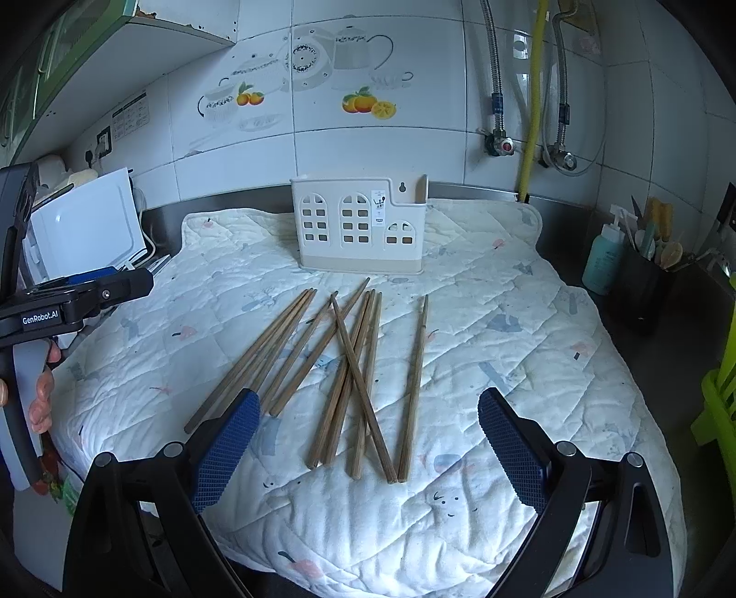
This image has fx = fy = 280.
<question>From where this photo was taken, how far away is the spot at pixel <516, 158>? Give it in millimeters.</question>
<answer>approximately 437 mm</answer>
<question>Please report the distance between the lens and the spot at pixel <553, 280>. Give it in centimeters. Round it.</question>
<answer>approximately 39 cm</answer>
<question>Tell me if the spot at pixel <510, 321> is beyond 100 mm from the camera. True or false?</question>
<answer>true</answer>
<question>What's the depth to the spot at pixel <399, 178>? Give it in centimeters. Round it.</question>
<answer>approximately 39 cm</answer>
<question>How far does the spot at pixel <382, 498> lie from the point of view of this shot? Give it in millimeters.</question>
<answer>approximately 157 mm</answer>
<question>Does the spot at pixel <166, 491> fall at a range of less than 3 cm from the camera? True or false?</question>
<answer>false</answer>
